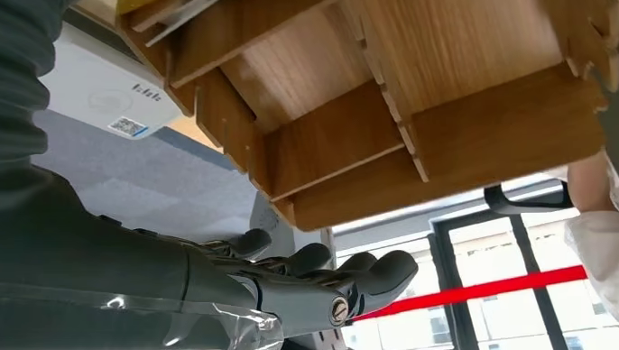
measured depth of pixel 181,41 ... 8 inches
depth reading for pixel 156,23 ... 7 inches
sensor-to-pixel 572,1 distance ... 8 inches
distance pixel 156,23 to pixel 572,1 ... 8 inches
